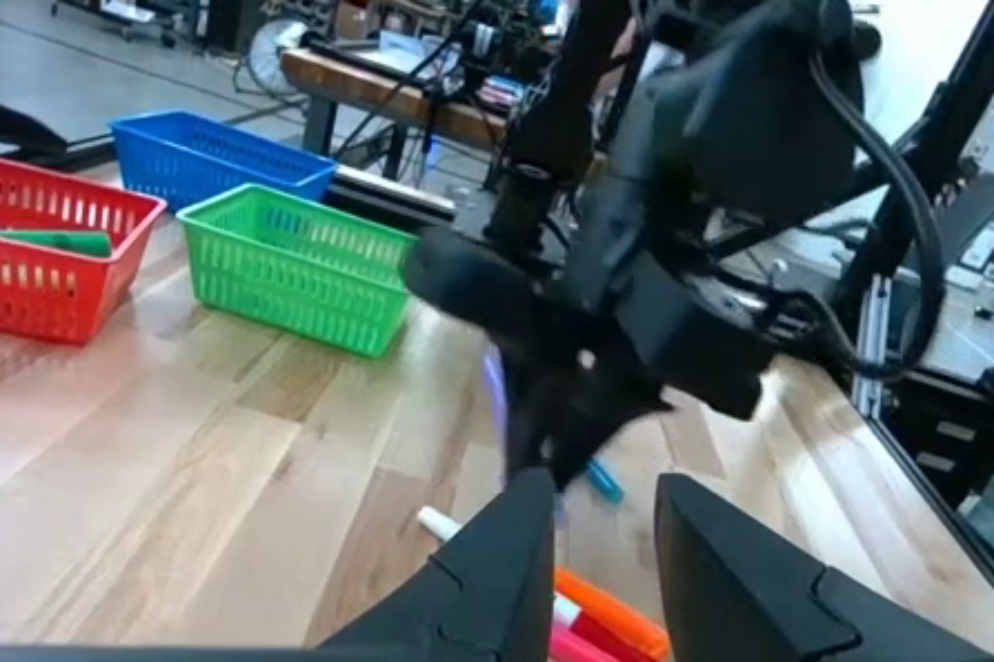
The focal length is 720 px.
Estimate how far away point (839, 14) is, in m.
0.240
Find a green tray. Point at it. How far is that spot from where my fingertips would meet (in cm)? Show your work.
Where the fingertips would meet: at (619, 511), depth ≈ 11.0 cm
Green tray: at (292, 258), depth ≈ 44.8 cm
Forward = object depth − fingertip depth = 44.8 − 11.0 = 33.8 cm
Right of the fingertips ≈ -17.2 cm
Down from the fingertips ≈ -9.8 cm
Total distance = √(forward² + right² + down²) = √(33.8² + (-17.2)² + (-9.8)²) = 39.2 cm
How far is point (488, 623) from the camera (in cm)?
6.2
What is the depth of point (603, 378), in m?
0.319
